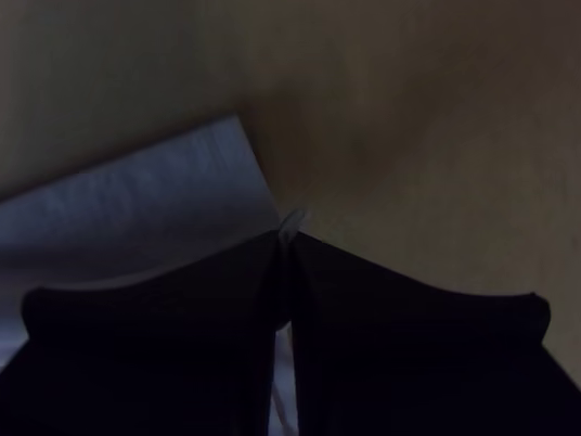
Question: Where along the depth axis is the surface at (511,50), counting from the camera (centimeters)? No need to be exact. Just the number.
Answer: 16

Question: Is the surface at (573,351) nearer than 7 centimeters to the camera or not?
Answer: no

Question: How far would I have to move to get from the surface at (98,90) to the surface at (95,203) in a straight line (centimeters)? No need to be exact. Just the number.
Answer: 6

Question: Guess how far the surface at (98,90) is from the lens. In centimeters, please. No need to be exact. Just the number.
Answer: 16

